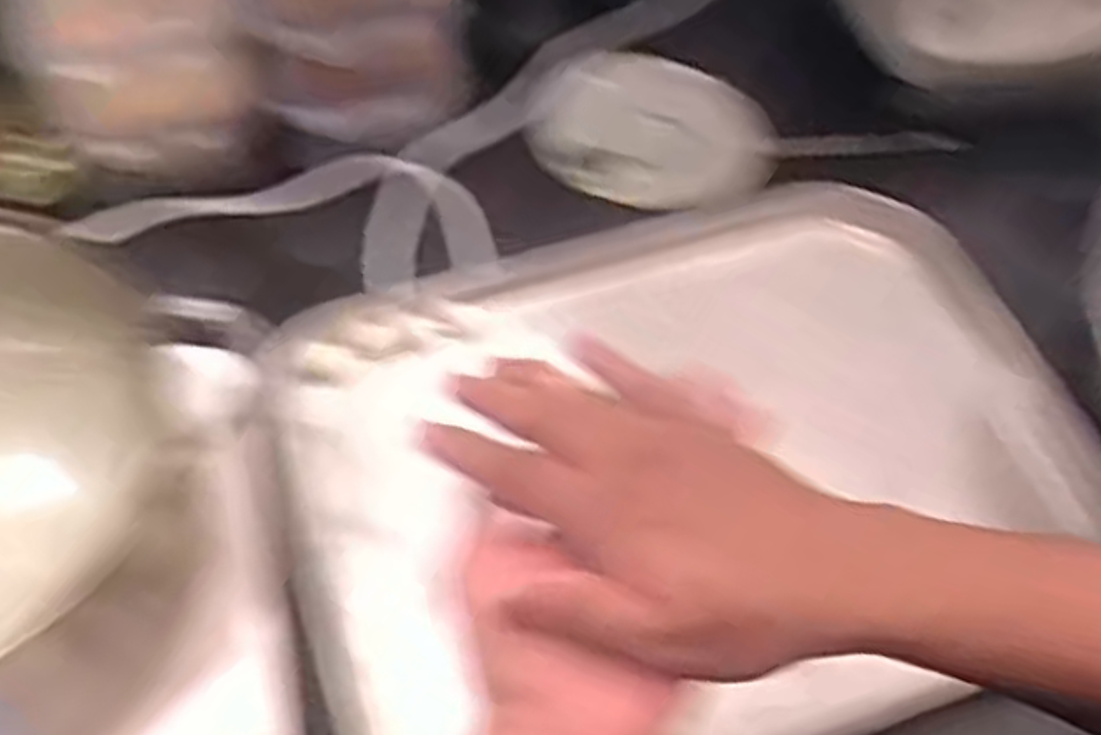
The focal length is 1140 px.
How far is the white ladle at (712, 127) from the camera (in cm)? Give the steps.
Opposite edges: (605, 51), (956, 150)
True span ≈ 25.9 cm
Apparent span = √((956 − 605)² + (150 − 51)²) = 365 px
Distance = focal length × true span ÷ apparent span = 1140 × 25.9 ÷ 365 = 80.9 cm
